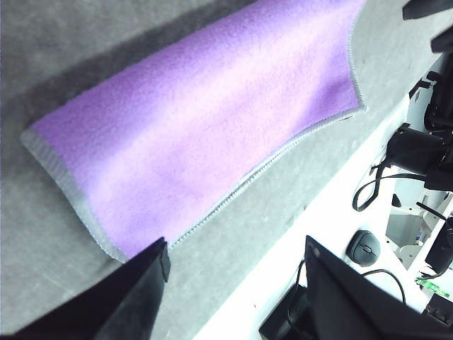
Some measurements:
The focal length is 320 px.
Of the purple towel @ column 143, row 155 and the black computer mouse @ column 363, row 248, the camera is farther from the black computer mouse.
